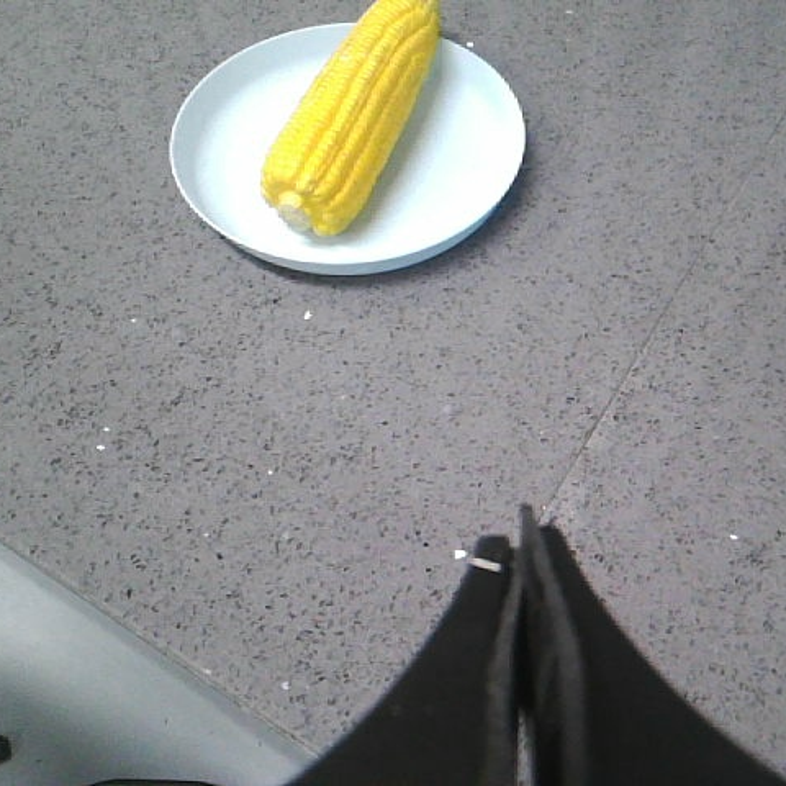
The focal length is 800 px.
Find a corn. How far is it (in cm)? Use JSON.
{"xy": [326, 159], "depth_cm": 37.7}
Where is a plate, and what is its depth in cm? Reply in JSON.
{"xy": [454, 164], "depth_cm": 44.0}
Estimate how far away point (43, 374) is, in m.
0.364
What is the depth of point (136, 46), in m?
0.492
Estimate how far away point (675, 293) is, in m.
0.403
